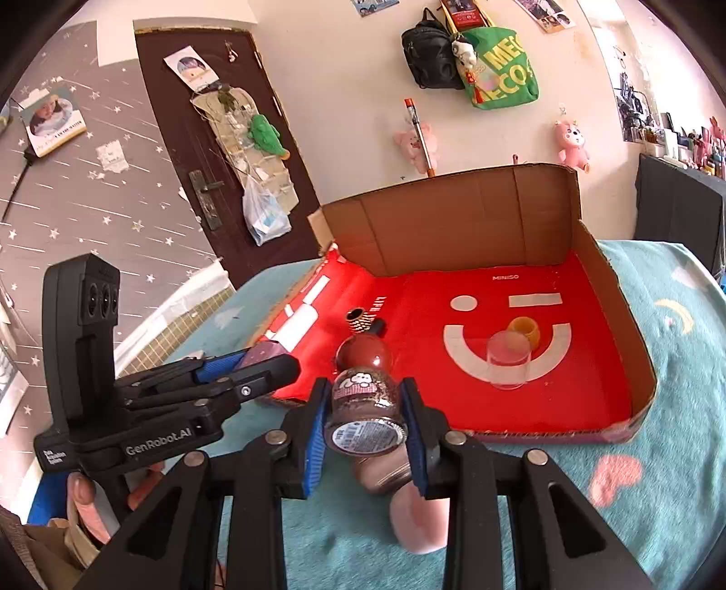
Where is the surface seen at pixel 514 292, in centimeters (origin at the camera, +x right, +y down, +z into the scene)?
(18.2, -2.8, 30.2)

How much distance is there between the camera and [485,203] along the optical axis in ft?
0.994

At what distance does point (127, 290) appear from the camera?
0.602 meters

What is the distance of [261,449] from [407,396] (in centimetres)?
5.6

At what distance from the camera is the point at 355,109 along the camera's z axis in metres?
1.127

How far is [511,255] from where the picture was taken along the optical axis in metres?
0.329

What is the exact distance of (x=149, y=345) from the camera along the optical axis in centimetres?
67.0

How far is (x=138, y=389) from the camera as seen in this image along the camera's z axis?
0.133 m

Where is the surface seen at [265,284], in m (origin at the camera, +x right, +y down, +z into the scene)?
(-0.233, -0.073, 0.627)

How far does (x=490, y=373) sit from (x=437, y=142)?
4.084 feet

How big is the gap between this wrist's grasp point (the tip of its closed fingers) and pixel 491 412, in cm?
12.8

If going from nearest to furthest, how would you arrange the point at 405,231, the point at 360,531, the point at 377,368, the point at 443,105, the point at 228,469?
the point at 228,469 → the point at 377,368 → the point at 360,531 → the point at 405,231 → the point at 443,105

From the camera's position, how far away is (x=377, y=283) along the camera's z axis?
42.7 centimetres

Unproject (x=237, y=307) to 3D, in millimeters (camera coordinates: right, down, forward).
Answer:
(-284, -18, 578)

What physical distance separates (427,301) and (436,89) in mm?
1200

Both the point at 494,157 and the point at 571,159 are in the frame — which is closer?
the point at 571,159

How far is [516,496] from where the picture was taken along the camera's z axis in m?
0.058

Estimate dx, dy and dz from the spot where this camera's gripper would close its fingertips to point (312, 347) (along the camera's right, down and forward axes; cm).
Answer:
(-6.3, 0.2, 20.2)

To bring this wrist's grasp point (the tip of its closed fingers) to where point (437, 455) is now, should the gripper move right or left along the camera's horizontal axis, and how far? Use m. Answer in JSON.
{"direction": "right", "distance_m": 0.020}

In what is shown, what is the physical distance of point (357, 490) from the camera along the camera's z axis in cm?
18.5

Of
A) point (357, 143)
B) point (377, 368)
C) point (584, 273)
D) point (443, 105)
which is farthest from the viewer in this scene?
point (357, 143)

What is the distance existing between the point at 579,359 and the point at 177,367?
0.329 metres

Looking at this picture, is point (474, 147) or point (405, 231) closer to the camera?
point (405, 231)

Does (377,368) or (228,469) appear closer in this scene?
(228,469)

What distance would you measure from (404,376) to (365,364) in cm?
15.2

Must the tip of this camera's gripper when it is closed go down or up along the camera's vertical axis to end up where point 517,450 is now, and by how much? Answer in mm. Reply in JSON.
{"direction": "down", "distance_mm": 63}

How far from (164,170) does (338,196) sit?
100.7 cm
